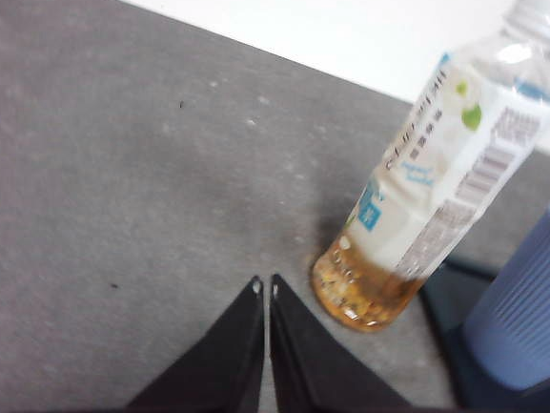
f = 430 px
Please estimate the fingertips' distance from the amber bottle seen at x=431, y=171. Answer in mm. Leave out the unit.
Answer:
144
